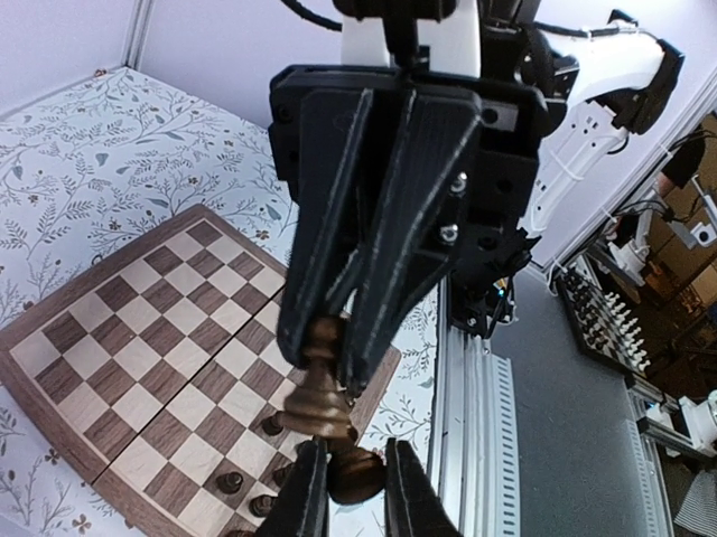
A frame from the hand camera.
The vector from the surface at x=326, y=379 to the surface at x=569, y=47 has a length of 29 centimetres.
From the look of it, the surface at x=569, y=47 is 22 centimetres from the camera.
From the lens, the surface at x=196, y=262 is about 36 centimetres away.
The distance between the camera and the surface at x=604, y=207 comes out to 66 centimetres.
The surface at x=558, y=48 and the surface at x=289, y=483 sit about 30 centimetres from each other.
